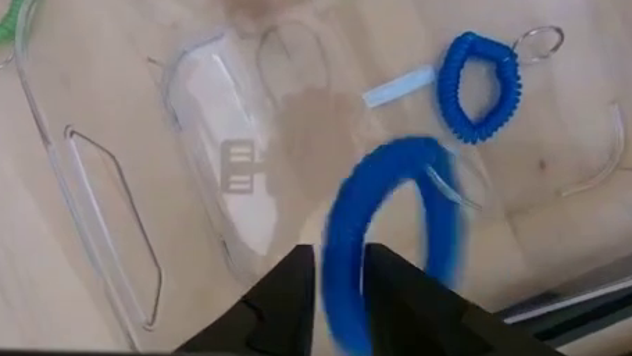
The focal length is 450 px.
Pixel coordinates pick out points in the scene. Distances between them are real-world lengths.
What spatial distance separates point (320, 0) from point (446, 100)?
8.5 cm

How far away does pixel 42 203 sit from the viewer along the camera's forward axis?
0.802ft

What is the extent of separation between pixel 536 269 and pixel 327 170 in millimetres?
134

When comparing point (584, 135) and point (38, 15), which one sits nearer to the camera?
point (38, 15)

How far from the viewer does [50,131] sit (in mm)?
240

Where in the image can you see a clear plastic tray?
(185, 114)

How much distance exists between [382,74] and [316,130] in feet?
0.152

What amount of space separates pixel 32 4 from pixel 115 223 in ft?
0.413

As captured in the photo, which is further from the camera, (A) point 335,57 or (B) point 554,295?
(B) point 554,295

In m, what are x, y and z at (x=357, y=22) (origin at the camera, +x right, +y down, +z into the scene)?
(0.022, -0.082, 0.243)

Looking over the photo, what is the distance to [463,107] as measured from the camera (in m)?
0.248

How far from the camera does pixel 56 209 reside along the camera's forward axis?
0.245 m

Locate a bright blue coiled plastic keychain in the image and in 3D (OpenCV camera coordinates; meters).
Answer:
(395, 234), at (0.044, 0.032, 0.256)

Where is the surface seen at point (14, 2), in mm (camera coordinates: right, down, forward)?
(-162, -94, 230)

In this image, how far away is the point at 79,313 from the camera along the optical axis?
0.253 metres

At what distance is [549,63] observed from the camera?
0.823ft

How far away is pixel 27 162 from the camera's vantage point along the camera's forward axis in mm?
241

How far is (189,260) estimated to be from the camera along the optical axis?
0.253 metres
